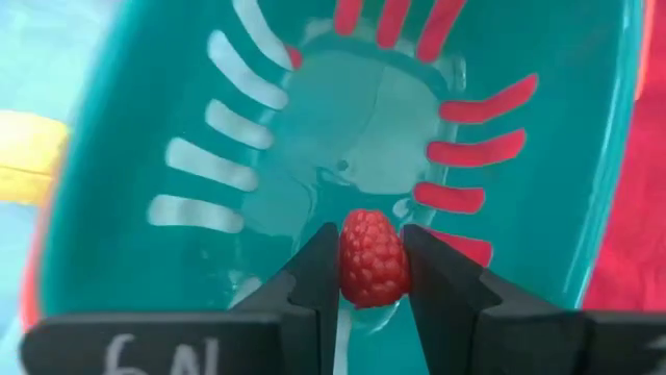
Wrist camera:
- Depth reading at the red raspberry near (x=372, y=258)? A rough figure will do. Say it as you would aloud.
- Ten centimetres
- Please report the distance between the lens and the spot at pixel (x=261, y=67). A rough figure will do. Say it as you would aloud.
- Twenty centimetres
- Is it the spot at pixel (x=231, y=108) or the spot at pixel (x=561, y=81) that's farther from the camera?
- The spot at pixel (x=231, y=108)
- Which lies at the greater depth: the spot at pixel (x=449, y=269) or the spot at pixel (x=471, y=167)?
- The spot at pixel (x=471, y=167)
